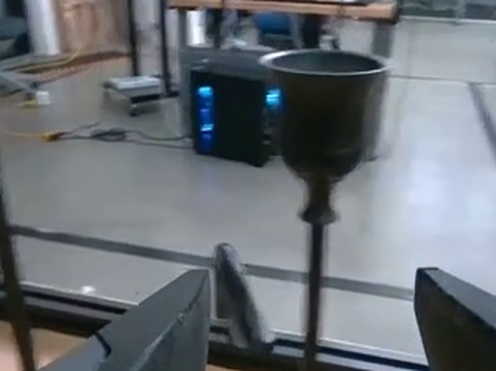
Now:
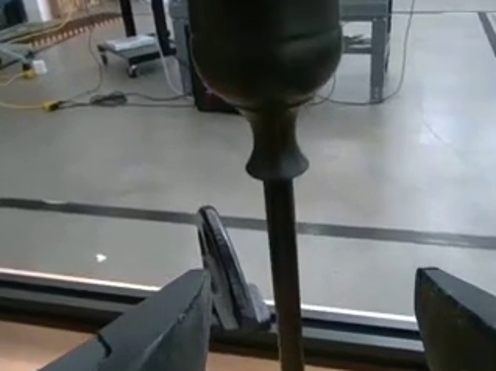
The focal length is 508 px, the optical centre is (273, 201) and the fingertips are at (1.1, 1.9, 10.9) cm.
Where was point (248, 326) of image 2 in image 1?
[256, 346]
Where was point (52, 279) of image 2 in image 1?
[62, 293]
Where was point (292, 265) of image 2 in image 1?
[316, 295]
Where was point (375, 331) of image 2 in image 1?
[362, 358]
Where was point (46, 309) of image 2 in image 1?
[55, 315]
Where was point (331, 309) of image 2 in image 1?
[325, 338]
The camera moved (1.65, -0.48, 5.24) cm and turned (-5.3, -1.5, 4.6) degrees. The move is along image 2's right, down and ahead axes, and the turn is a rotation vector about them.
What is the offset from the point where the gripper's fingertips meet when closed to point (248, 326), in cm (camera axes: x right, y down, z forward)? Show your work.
Same point in image 1: (256, 346)
Lens distortion: small
With the camera's turn undone = (256, 346) rotated by (5.3, 1.5, -4.6) degrees = (279, 297)
Parallax in x = 279 − 248 = 31 px
Pixels from centre = 279 − 273 = 6 px
Depth = (focal length × move right − pixels from centre × move ahead) ÷ parallax = (508 × 1.65 − 6 × 5.24) ÷ 31 = (838.2 − 31.44) ÷ 31 = 806.76 ÷ 31 = 26.0 cm
Right of the camera = (x − centre x) × depth ÷ focal length = (248 − 273) × 26.0 ÷ 508 = -1.3 cm
Down from the camera = (y − centre y) × depth ÷ focal length = (326 − 201) × 26.0 ÷ 508 = 6.4 cm
Offset = (right, down, depth) − fingertips = (-1.3, 6.4, 26.0) − (1.1, 1.9, 10.9) = (-2.4, 4.5, 15.1) cm
Between the fingers? no
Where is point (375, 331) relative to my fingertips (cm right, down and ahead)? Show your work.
Same point in image 1: (362, 358)
Lens distortion: small
With the camera's turn undone = (362, 358) rotated by (5.3, 1.5, -4.6) degrees = (384, 301)
Parallax in y = 301 − 331 = -30 px
Pixels from centre = 301 − 201 = 100 px
Depth = (focal length × move down − pixels from centre × move ahead) ÷ parallax = (508 × (-0.48) − 100 × 5.24) ÷ (-30) = (-243.84 − 524) ÷ (-30) = -767.84 ÷ (-30) = 25.6 cm
Right of the camera = (x − centre x) × depth ÷ focal length = (375 − 273) × 25.6 ÷ 508 = 5.1 cm
Down from the camera = (y − centre y) × depth ÷ focal length = (331 − 201) × 25.6 ÷ 508 = 6.6 cm
Offset = (right, down, depth) − fingertips = (5.1, 6.6, 25.6) − (1.1, 1.9, 10.9) = (4.0, 4.7, 14.7) cm
Between the fingers? no
